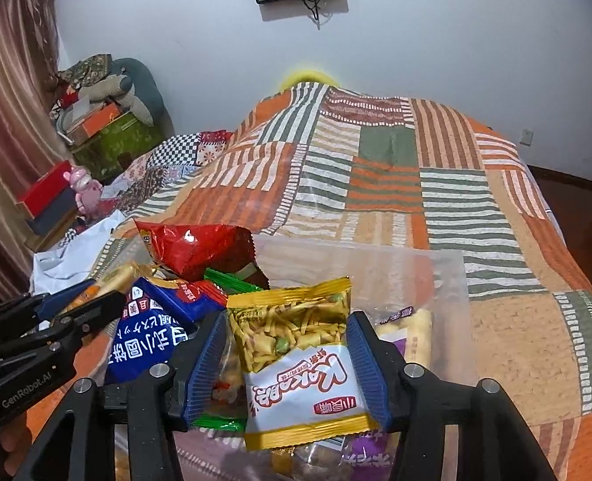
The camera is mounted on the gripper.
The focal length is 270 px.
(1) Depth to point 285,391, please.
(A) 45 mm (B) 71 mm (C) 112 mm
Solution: C
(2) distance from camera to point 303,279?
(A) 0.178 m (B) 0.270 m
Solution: B
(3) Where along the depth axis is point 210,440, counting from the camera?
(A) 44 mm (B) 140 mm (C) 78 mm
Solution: B
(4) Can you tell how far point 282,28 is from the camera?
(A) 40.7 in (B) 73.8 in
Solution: A
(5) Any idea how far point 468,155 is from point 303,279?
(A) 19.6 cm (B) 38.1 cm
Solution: B
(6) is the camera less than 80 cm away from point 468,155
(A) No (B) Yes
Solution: B
